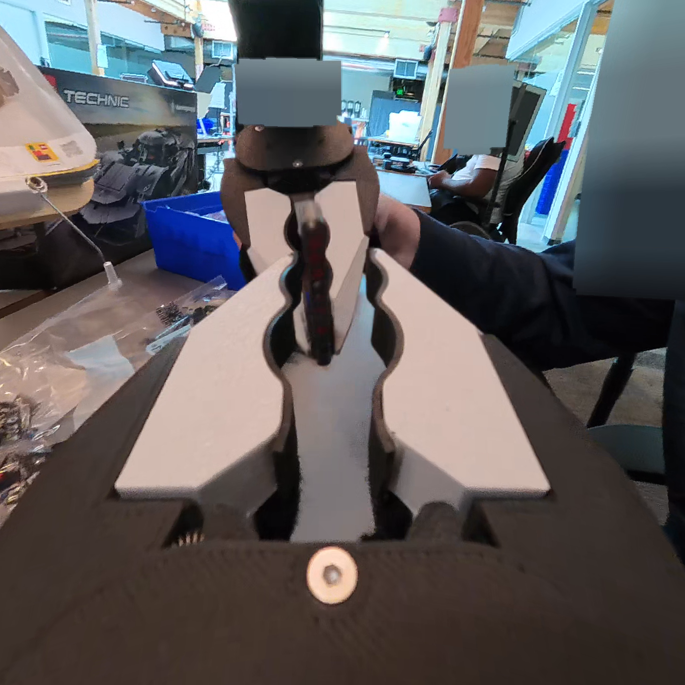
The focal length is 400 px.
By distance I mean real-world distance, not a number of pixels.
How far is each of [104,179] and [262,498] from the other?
62.3 centimetres

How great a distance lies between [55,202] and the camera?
0.976 feet

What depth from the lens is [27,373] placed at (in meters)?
0.352

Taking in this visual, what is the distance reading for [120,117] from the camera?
537 millimetres

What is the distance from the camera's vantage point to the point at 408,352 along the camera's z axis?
0.090 m

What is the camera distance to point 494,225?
6.797 feet

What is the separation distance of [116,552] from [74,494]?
1.3 cm

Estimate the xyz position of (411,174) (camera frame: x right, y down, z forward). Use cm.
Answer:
(50.3, -123.7, 279.2)

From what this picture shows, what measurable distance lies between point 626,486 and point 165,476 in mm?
73

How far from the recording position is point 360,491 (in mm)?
305

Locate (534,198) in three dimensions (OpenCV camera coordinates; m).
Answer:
(2.287, -1.744, 4.646)

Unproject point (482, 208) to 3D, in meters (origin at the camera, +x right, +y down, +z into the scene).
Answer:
(0.704, -0.685, 1.953)

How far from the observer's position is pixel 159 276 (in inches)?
23.02

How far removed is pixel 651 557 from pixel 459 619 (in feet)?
0.099

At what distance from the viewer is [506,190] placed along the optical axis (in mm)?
1977

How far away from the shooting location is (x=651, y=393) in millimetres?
1917
